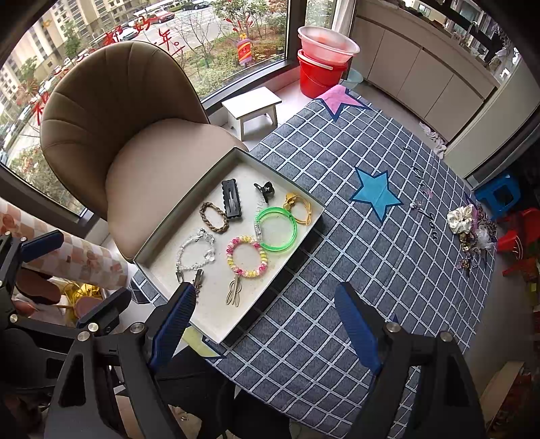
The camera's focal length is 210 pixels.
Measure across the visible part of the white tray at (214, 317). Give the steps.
True size ≈ 21.7 cm
Opposite edges: (179, 201), (273, 278)
Apparent size = √((273 - 179)² + (278 - 201)²) = 122 px
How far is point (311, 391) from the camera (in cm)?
28.4
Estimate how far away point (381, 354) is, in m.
0.065
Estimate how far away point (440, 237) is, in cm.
36.5
